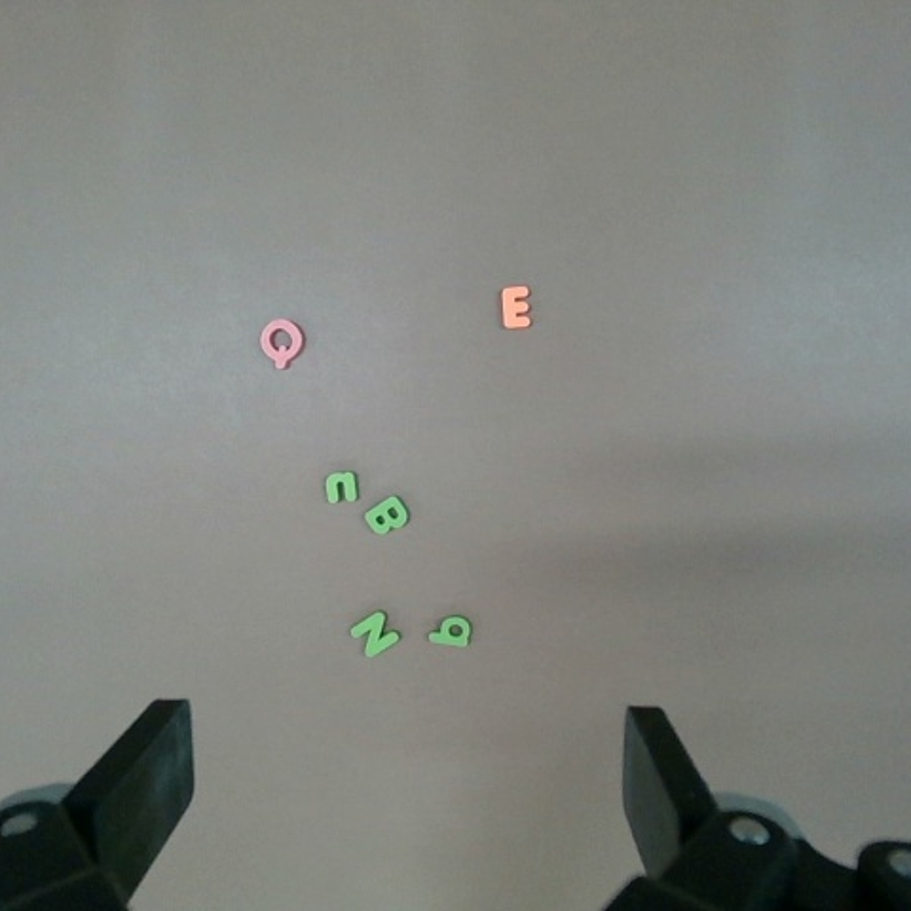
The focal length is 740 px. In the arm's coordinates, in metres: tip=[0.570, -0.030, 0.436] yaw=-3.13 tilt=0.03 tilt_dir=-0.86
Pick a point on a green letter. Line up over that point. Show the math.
Green letter: pixel (388, 517)
Going straight down, the gripper lands at: (456, 505)
Error right in the image ≈ -0.056 m
Error up in the image ≈ -0.008 m
Image right, in the arm's axes = (cos(yaw), sin(yaw)) = (cos(-3.13), sin(-3.13)) = (-1.000, -0.012)
Image up, in the arm's axes = (-sin(yaw), cos(yaw)) = (0.012, -1.000)
Move = error right × image right + error up × image up = -0.056 × (-1.000, -0.012) + (-0.008) × (0.012, -1.000) = (0.056, 0.009) m
Target = tip + move = (0.570, -0.030) + (0.056, 0.009) = (0.626, -0.021) m
Length of the move = √(0.056² + 0.009²) = 0.057 m
Lined up already (within 0.02 m)? 0.057 ≥ 0.02, so no
